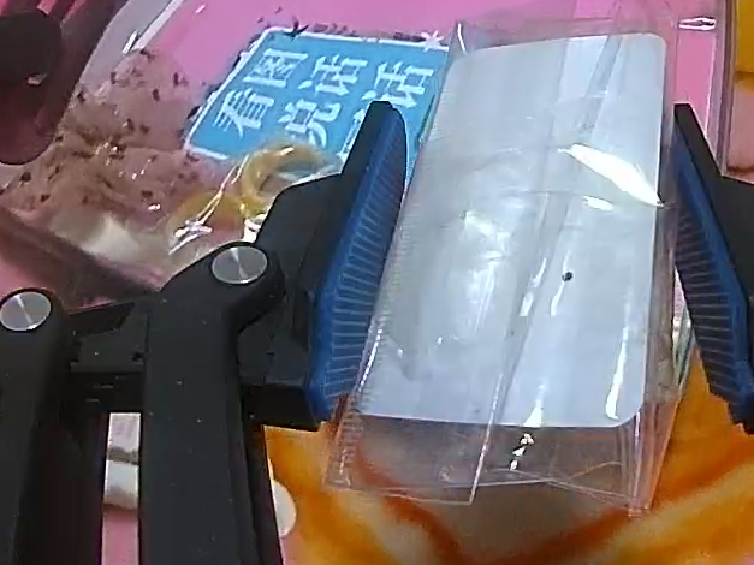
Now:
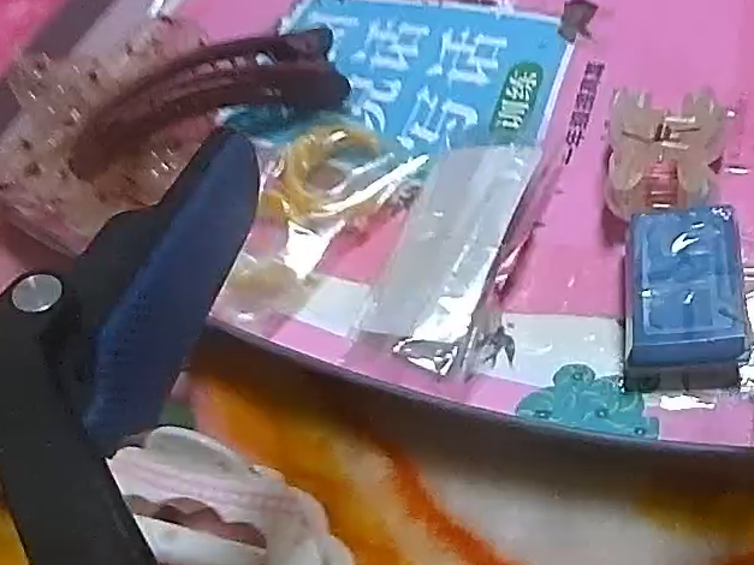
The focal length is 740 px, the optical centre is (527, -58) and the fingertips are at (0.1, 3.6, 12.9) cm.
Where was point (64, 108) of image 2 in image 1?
[53, 127]
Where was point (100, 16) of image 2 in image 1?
[82, 48]
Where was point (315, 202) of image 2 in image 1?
[265, 205]
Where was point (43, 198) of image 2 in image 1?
[35, 204]
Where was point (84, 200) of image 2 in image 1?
[71, 205]
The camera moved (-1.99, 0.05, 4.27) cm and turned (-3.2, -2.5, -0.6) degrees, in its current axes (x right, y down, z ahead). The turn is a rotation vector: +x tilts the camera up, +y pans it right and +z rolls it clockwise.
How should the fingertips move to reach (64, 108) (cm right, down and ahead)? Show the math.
In image 1: (53, 127)
Lens distortion: too large to triangulate
Depth ≈ 22.8 cm
Right of the camera ≈ -17.0 cm
Down from the camera ≈ 6.1 cm
Offset = (right, down, depth) - fingertips = (-17.0, 6.1, 22.8) - (0.1, 3.6, 12.9) = (-17.1, 2.5, 9.9) cm
Would the fingertips close on that exact spot? no
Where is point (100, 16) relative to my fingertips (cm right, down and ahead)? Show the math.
In image 1: (82, 48)
Lens distortion: too large to triangulate
Depth ≈ 28.8 cm
Right of the camera ≈ -19.0 cm
Down from the camera ≈ 3.3 cm
Offset = (right, down, depth) - fingertips = (-19.0, 3.3, 28.8) - (0.1, 3.6, 12.9) = (-19.1, -0.3, 15.9) cm
Would the fingertips close on that exact spot? no
